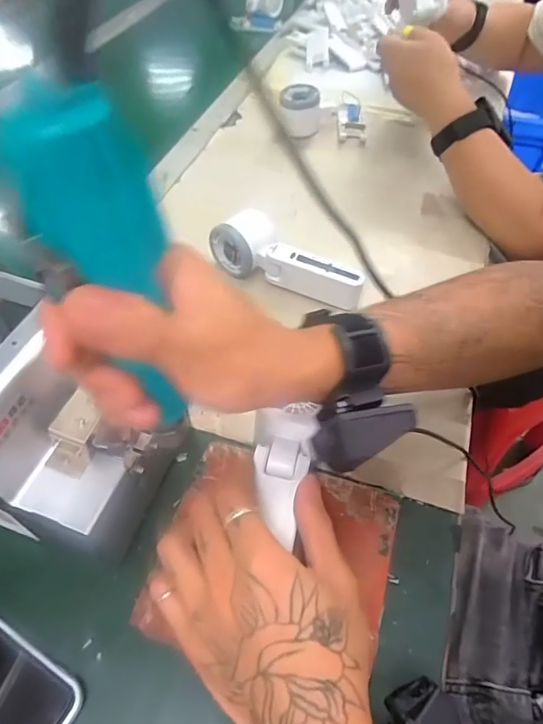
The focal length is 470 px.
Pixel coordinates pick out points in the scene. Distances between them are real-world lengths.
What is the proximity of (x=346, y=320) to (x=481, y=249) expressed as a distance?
353 millimetres

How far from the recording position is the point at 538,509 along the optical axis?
1.106m

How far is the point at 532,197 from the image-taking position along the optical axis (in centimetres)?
53.0

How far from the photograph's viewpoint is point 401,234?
21.62 inches

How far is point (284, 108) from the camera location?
668mm

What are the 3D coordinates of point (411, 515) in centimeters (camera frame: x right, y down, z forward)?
(10.9, 11.9, 36.3)

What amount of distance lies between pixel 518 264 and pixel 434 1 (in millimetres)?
427

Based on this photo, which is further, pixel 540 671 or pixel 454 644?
pixel 454 644

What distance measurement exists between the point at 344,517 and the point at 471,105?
47.6 cm

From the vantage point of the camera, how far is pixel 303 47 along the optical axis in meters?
0.857

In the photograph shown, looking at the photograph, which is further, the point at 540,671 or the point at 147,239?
the point at 540,671

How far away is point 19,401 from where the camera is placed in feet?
0.866

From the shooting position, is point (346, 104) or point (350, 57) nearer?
point (346, 104)

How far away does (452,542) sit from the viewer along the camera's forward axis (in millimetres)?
352

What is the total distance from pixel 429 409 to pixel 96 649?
309 mm

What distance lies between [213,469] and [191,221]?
1.288ft

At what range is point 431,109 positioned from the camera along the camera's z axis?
0.547 m

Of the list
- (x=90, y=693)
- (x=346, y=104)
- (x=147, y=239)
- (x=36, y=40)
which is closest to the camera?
(x=147, y=239)

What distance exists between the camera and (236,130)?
702 millimetres

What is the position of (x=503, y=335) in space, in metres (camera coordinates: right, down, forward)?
(0.157, -0.018, 0.317)

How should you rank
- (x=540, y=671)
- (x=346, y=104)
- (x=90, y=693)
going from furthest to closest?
1. (x=346, y=104)
2. (x=540, y=671)
3. (x=90, y=693)

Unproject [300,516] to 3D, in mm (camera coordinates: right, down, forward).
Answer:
(18, 96, 293)
